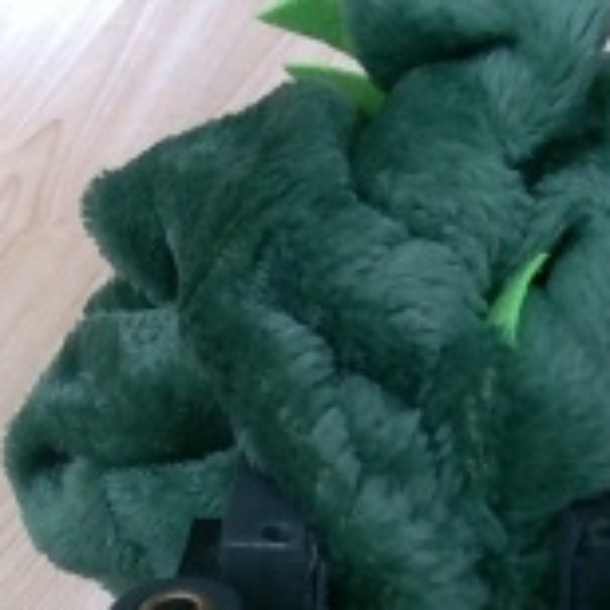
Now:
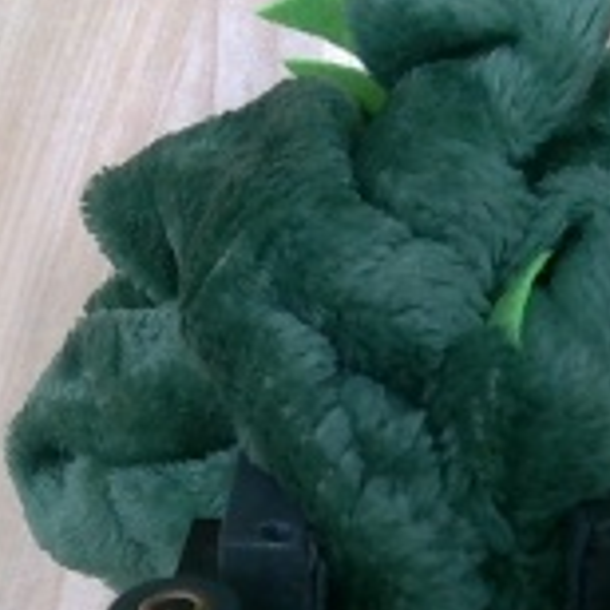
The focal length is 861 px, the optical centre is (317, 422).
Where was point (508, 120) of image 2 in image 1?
moved
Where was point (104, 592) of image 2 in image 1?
hidden
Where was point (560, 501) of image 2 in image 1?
on the gripper
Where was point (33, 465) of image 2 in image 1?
on the gripper
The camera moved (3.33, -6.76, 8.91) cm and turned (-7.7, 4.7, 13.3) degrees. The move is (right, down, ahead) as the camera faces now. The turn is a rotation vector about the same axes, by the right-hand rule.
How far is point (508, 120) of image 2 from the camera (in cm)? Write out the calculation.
Same point in image 1: it moved, so can't triangulate
Depth ~ 7.6 cm
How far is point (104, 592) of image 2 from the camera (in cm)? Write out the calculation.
Same point in image 1: hidden, so can't triangulate
Depth ~ 17.2 cm
